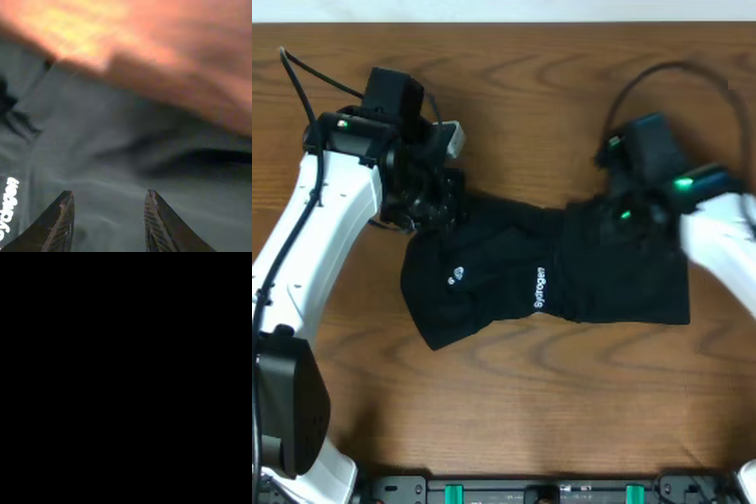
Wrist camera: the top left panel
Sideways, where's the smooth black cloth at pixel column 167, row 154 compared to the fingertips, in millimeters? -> Right by 43 millimeters
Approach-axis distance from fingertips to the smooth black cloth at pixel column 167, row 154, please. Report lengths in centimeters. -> Approximately 7.4 centimeters
